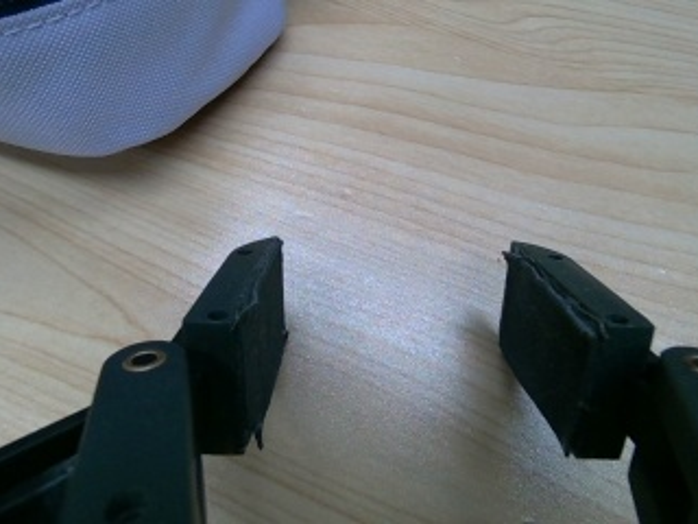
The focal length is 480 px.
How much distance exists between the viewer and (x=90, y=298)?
0.369 ft

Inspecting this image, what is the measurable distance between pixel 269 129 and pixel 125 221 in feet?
0.16

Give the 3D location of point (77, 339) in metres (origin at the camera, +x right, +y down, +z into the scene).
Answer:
(-0.061, 0.017, 0.107)

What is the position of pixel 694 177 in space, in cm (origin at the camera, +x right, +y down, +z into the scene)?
(10.0, -2.4, 13.5)

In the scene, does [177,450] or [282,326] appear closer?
[177,450]

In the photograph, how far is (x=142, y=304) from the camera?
0.368 feet

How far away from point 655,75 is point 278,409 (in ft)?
0.53

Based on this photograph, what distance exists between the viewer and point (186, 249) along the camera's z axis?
120 millimetres

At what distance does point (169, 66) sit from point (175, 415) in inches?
3.68

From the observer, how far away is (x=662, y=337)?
4.36 inches

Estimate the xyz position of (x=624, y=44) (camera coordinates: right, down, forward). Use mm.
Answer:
(98, -77, 165)

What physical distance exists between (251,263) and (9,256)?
0.245 feet

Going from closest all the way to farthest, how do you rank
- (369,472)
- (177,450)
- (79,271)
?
(177,450)
(369,472)
(79,271)

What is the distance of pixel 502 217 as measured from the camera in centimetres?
12.7

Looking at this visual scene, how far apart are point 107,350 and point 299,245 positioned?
0.165 ft

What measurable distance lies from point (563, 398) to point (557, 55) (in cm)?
13.4

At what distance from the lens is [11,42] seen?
9.2 centimetres

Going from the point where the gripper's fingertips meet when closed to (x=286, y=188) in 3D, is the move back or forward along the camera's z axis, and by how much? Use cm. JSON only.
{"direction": "forward", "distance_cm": 1.8}

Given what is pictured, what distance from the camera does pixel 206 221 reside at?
0.12m

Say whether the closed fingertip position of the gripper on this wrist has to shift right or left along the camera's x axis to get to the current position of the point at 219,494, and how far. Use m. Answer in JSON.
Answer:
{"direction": "left", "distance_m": 0.036}

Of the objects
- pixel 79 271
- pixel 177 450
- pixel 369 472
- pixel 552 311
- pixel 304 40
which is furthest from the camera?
pixel 304 40

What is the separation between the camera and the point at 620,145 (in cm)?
14.1

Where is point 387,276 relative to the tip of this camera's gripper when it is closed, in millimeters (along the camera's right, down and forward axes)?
(-1, -3, 5)

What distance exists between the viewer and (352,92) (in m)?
0.15

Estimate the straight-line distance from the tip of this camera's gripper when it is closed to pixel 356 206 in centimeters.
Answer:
2.8

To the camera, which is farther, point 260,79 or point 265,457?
point 260,79

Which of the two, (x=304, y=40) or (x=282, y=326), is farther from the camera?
(x=304, y=40)
